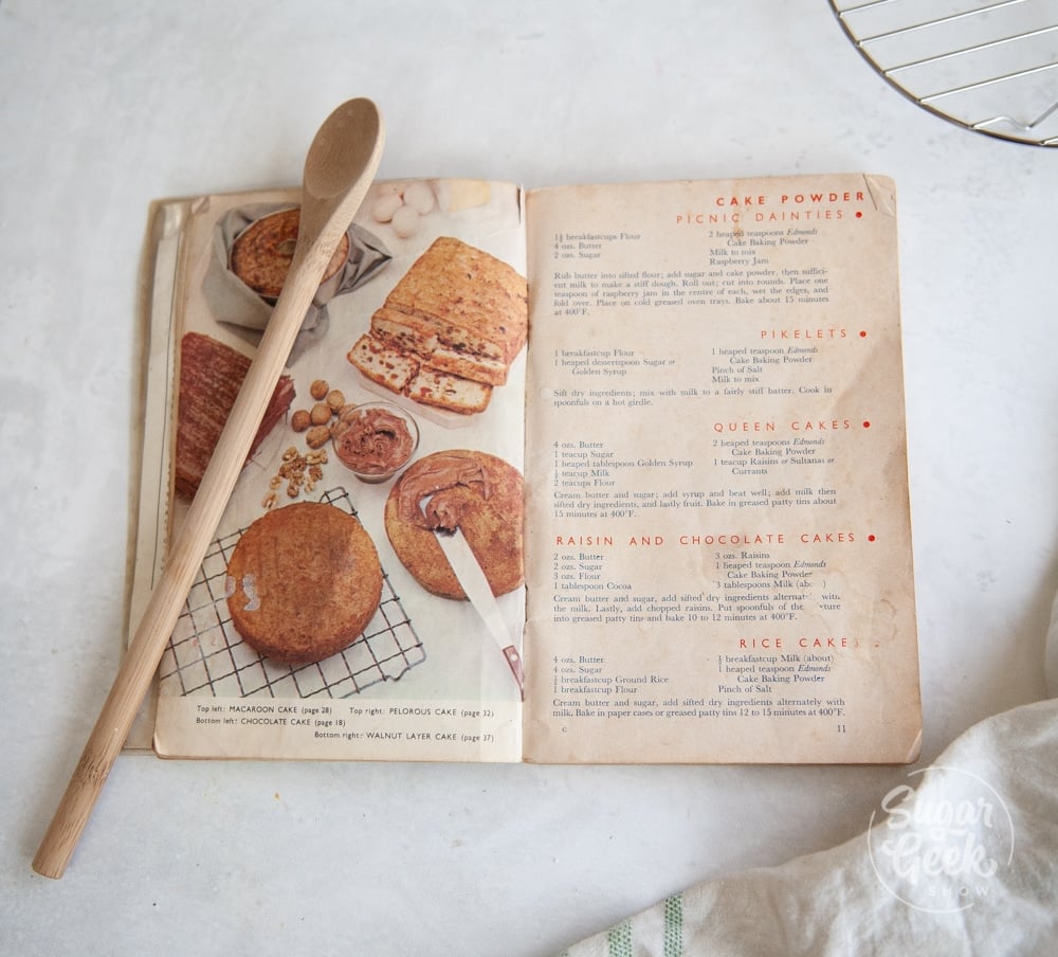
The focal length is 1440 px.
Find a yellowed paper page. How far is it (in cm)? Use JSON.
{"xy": [719, 476], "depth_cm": 52.2}
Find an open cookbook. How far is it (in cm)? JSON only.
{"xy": [543, 476], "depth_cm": 52.4}
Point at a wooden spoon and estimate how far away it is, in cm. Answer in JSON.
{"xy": [313, 253], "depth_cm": 52.4}
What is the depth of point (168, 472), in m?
0.53
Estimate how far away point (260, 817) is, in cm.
51.1
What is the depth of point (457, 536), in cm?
51.9
